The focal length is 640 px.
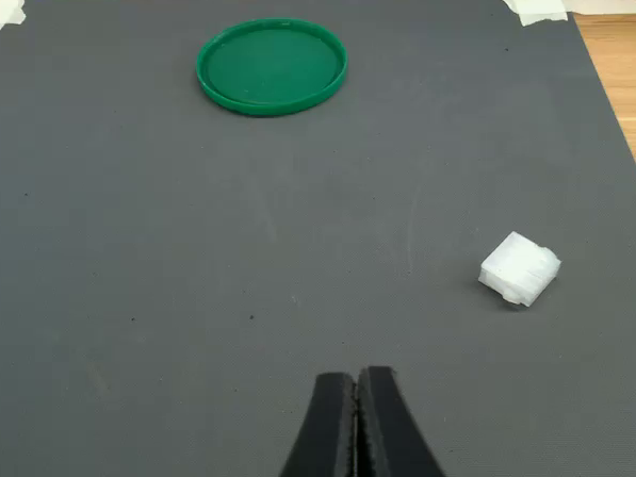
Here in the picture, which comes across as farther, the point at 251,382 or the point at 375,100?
the point at 375,100

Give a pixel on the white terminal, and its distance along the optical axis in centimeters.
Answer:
(521,269), 27.3 centimeters

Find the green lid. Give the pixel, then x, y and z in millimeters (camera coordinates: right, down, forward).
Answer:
(272, 66), at (-27, -103, 388)

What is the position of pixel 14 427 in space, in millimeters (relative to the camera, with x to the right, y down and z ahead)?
(-113, 71, 245)

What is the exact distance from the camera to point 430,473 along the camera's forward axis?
0.084 m

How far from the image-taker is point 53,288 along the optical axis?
287 mm

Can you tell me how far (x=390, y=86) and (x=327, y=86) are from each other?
0.120 ft

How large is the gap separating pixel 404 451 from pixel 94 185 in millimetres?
276

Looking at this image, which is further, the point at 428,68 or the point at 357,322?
the point at 428,68

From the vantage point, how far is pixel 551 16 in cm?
42.2

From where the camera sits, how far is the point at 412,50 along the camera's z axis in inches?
15.72

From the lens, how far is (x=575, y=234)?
30.0cm

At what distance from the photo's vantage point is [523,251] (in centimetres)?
27.8

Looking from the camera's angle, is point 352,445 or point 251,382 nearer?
point 352,445

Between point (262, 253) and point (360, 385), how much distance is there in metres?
0.196

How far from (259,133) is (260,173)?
0.031m

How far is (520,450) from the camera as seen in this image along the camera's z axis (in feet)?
0.769

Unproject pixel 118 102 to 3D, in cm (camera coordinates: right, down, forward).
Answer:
(-11.3, -7.7, 37.2)

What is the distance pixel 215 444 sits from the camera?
9.39 inches
